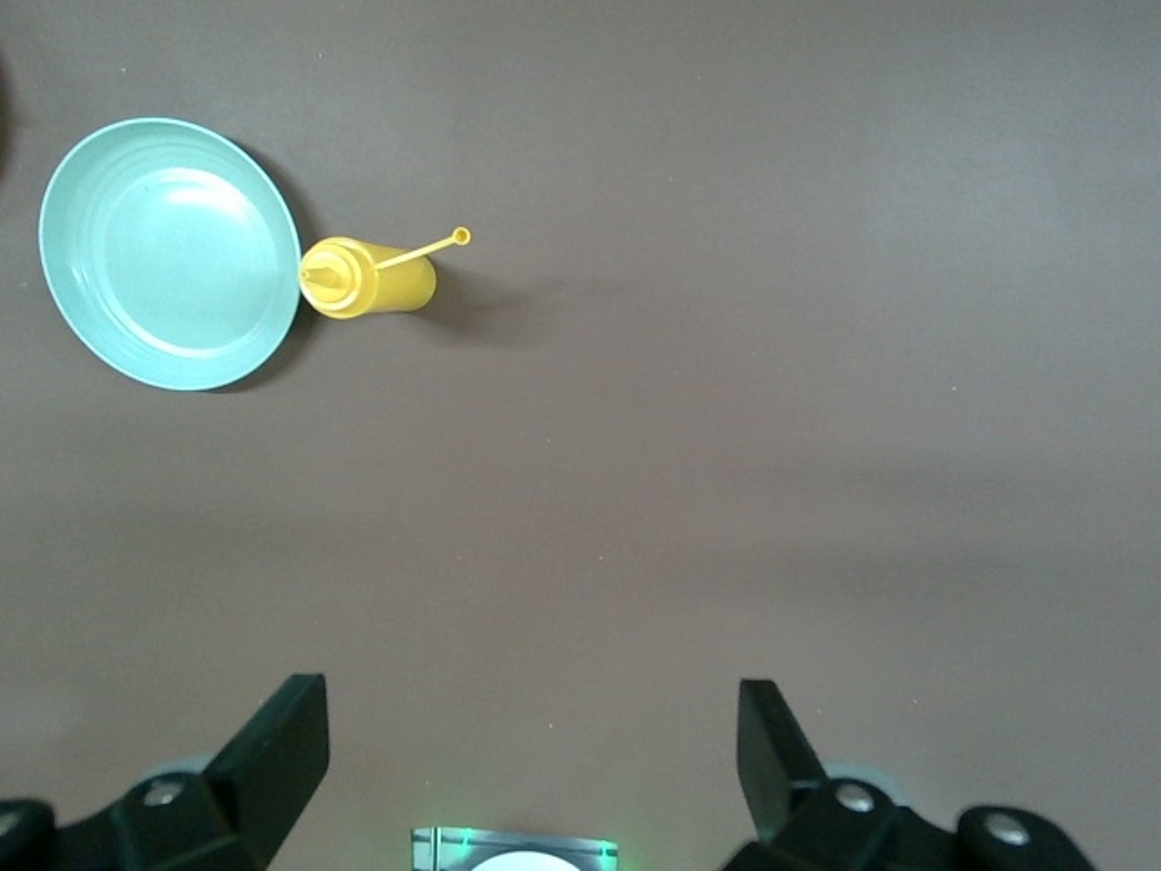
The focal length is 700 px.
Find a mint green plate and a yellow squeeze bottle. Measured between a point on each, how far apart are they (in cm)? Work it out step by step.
Mint green plate: at (171, 253), depth ≈ 54.0 cm
Yellow squeeze bottle: at (349, 276), depth ≈ 40.8 cm
Offset across the image ≈ 19.0 cm
Depth offset = 54.0 - 40.8 = 13.2 cm
Distance = √(offset across the image² + depth offset²) = √(19.0² + 13.2²) = 23.1 cm
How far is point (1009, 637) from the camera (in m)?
0.606
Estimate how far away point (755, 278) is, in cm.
54.1
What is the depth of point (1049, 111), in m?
0.509
